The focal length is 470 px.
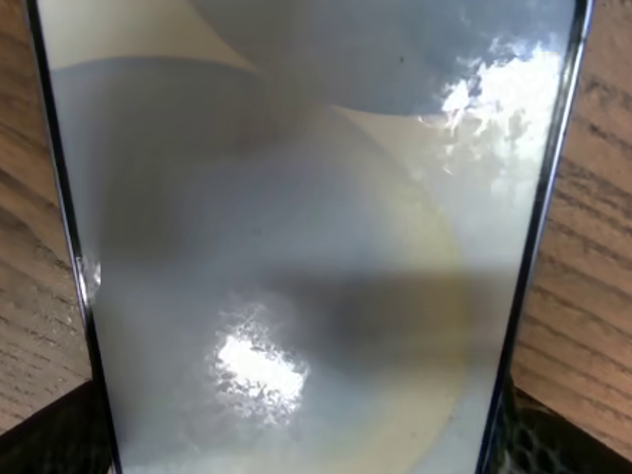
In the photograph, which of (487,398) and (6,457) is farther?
(487,398)

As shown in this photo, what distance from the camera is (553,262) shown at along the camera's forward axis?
0.288 feet

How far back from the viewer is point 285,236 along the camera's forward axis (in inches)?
2.85

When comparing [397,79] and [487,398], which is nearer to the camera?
[397,79]

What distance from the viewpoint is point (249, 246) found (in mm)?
73

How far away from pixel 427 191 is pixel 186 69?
39 mm

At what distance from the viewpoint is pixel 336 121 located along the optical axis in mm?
67

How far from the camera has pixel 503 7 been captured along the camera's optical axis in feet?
0.202

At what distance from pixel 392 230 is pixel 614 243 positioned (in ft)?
0.150

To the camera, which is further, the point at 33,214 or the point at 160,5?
the point at 33,214

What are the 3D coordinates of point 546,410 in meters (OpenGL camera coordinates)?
(0.040, -0.030, -0.080)

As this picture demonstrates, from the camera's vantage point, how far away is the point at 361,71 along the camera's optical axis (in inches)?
2.54

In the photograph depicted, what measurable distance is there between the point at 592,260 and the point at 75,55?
0.094 m

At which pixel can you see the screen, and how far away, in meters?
[308,242], 0.073 meters

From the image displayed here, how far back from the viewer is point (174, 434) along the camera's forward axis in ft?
0.285

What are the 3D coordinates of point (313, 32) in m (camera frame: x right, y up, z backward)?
(0.000, 0.027, -0.063)

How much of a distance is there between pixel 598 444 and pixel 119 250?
0.258 feet

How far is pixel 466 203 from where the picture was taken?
7.1cm
